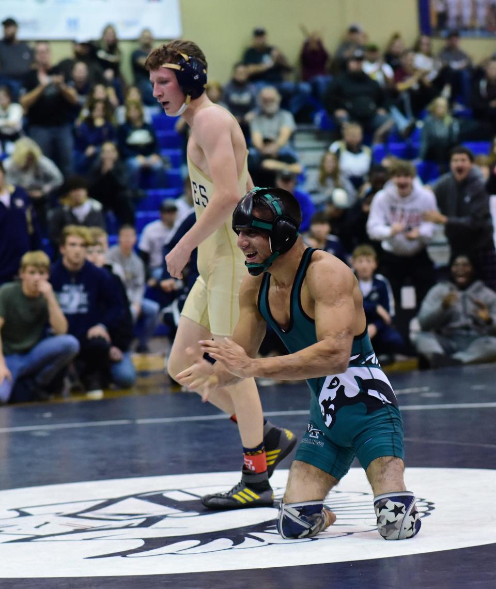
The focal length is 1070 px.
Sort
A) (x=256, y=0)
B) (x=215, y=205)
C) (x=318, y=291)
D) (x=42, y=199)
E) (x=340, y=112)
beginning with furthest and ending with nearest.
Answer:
(x=256, y=0) → (x=340, y=112) → (x=42, y=199) → (x=215, y=205) → (x=318, y=291)

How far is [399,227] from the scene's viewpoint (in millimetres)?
8961

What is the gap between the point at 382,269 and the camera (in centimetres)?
930

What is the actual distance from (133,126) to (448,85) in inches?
210

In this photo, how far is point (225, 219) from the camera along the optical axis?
3855 millimetres

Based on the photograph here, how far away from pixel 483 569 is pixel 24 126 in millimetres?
9133

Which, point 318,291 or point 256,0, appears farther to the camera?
point 256,0

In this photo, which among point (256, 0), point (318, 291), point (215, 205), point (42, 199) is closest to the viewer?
point (318, 291)

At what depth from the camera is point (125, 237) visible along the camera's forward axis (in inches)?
370

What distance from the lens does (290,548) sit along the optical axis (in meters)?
3.03

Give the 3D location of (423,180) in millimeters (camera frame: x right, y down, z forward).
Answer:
(2101, -1368, 12766)

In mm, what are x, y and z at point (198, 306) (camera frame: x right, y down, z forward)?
(-190, 45, 4055)

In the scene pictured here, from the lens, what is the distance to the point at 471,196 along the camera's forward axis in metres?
9.21

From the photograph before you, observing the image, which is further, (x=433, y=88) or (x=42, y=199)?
(x=433, y=88)

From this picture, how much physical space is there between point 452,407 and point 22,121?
644 cm

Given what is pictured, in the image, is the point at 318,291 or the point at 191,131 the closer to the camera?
the point at 318,291

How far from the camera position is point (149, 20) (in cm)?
1423

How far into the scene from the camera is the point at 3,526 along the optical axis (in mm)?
3639

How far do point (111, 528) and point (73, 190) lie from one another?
6005mm

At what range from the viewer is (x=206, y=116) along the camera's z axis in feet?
12.8

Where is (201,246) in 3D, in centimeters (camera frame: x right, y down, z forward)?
(-18, -18, 406)

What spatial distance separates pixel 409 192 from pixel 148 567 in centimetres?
666

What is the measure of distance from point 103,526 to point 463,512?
3.87 ft
